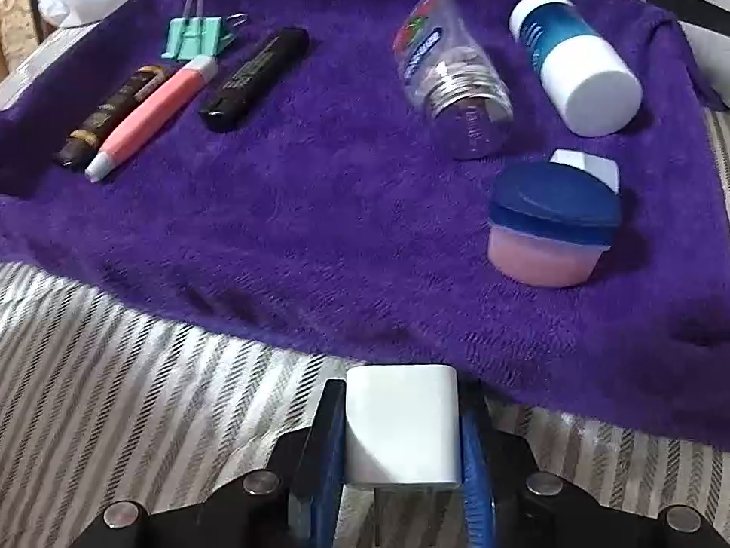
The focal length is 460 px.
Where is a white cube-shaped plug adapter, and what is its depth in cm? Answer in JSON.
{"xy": [402, 409], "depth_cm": 10.1}
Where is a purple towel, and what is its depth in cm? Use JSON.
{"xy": [315, 229], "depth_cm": 15.7}
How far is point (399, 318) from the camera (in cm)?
10.3
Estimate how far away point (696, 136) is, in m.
0.137
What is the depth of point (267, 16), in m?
0.243
